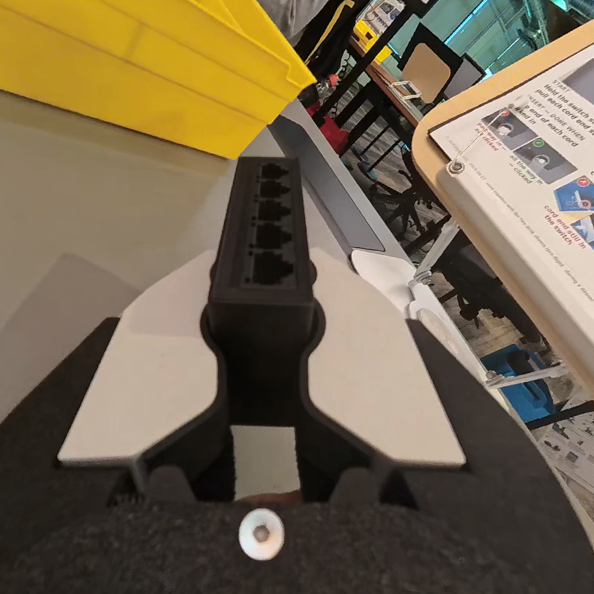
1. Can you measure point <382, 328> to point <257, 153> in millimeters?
355 millimeters
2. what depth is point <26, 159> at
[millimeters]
187 millimeters
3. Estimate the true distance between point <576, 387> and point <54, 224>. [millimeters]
4607 millimeters
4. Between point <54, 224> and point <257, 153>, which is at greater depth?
point <257, 153>
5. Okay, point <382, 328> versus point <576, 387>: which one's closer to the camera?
point <382, 328>
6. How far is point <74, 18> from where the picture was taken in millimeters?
178 millimeters
